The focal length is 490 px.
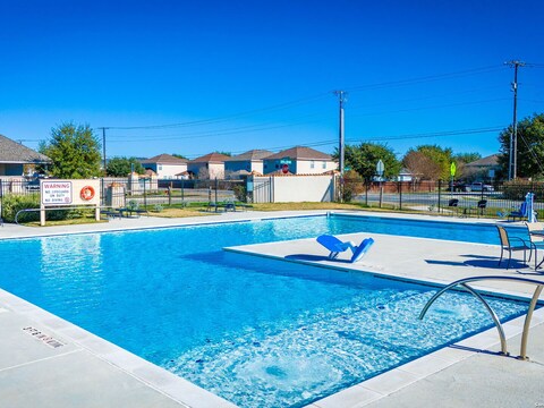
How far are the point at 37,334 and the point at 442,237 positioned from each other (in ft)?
50.6

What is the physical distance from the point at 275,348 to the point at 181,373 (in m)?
1.37

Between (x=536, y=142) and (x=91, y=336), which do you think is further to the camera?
(x=536, y=142)

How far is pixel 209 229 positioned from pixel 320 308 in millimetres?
11663

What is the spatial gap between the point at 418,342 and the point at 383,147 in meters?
47.9

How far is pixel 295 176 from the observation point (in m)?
32.2

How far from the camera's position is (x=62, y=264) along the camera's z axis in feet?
39.5

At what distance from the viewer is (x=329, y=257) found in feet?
39.2

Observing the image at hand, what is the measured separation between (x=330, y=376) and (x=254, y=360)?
101cm

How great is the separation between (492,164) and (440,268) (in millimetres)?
68720

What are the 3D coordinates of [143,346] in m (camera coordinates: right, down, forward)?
(-1.77, 1.96, 6.70)

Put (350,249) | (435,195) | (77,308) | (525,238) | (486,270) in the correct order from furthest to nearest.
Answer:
(435,195) > (525,238) > (350,249) > (486,270) > (77,308)

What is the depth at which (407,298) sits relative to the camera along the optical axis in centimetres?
885

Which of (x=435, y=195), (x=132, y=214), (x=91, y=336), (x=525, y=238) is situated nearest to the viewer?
(x=91, y=336)

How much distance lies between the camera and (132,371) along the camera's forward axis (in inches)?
190

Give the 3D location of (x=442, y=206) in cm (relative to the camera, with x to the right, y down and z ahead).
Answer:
(1008, 17, 2947)

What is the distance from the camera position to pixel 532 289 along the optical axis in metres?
8.85

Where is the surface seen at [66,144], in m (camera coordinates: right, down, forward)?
(-12.81, -3.70, 30.14)

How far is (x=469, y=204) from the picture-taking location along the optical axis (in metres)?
32.6

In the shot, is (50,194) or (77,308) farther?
(50,194)

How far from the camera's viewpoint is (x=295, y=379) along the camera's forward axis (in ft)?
18.3

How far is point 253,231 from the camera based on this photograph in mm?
19158

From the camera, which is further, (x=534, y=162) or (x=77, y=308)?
(x=534, y=162)
